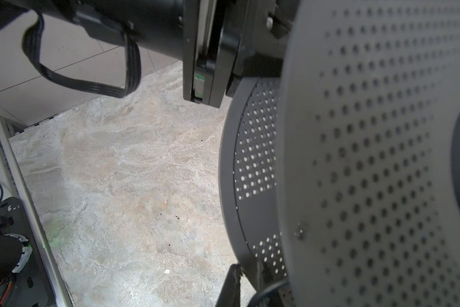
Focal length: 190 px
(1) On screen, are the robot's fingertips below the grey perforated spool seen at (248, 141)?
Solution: yes
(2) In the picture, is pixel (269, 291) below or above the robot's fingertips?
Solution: below
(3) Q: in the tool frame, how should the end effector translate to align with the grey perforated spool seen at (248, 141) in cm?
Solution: right: 0, then up: 5
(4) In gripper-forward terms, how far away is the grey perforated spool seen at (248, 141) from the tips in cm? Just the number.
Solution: 4
